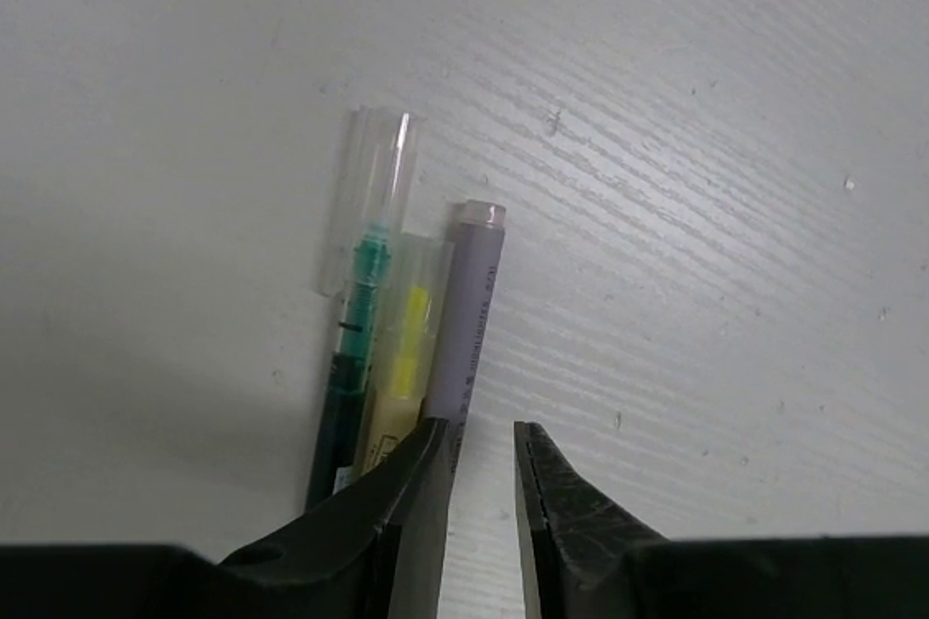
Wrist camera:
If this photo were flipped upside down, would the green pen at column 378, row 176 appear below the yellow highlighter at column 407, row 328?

yes

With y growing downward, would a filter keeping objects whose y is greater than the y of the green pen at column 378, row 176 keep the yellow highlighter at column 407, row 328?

yes

